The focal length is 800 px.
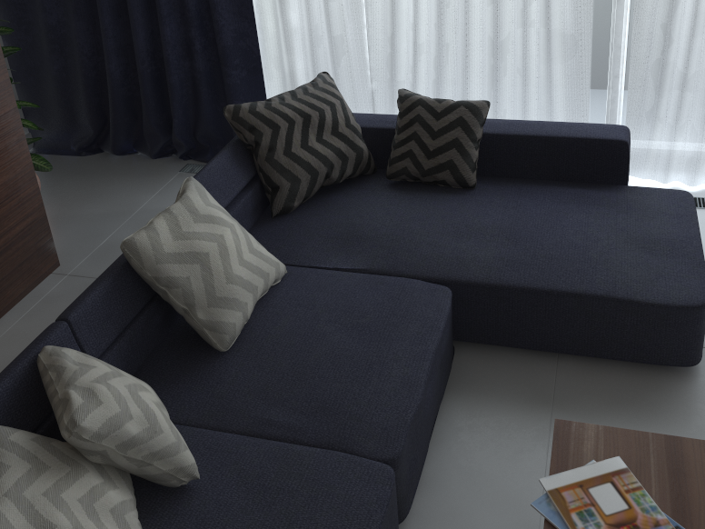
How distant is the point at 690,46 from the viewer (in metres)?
3.52

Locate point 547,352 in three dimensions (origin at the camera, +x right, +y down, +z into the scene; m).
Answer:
(0.70, 0.31, 2.95)

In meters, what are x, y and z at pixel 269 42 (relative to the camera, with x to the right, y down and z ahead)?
(-0.45, -1.19, 4.21)

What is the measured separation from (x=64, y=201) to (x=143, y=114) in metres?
0.66

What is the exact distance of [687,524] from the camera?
6.19 ft

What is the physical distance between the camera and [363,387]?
2402 mm

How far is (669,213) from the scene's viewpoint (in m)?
3.11

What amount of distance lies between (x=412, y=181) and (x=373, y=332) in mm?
1016

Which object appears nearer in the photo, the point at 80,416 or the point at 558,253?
the point at 80,416

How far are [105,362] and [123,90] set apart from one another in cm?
254

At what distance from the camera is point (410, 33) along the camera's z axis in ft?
13.0

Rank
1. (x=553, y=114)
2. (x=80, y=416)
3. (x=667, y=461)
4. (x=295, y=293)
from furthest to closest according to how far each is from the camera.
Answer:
(x=553, y=114)
(x=295, y=293)
(x=667, y=461)
(x=80, y=416)

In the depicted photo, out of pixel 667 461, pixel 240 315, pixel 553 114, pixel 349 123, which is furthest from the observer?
pixel 553 114

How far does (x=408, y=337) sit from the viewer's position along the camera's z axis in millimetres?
2595

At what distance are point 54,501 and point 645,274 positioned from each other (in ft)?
6.48

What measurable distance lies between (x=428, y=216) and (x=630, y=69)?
52.7 inches

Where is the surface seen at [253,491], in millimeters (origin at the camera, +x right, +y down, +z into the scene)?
(-247, 564, 2115)

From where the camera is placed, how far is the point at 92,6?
434 centimetres

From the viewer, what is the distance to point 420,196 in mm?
3328

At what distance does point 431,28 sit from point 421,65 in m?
0.20

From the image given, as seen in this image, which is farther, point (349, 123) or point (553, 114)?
point (553, 114)

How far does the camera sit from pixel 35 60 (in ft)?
15.2

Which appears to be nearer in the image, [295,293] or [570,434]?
[570,434]
